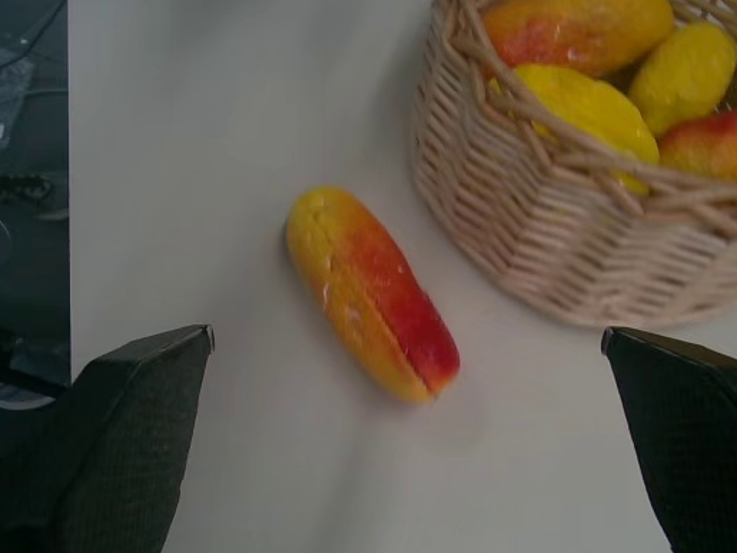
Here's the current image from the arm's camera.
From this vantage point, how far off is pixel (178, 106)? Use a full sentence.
Pixel (178, 106) has a depth from the camera of 31.0 centimetres.
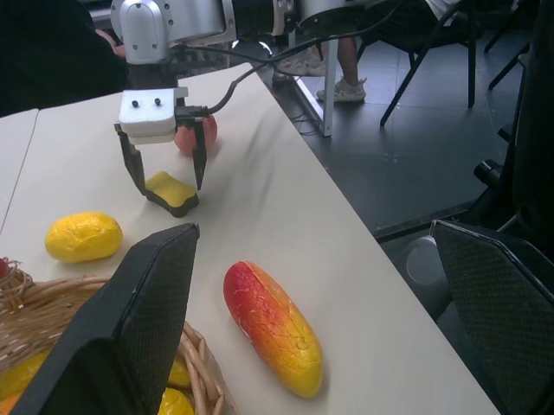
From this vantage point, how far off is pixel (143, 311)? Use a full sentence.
Pixel (143, 311) has a depth from the camera of 6.3 centimetres.
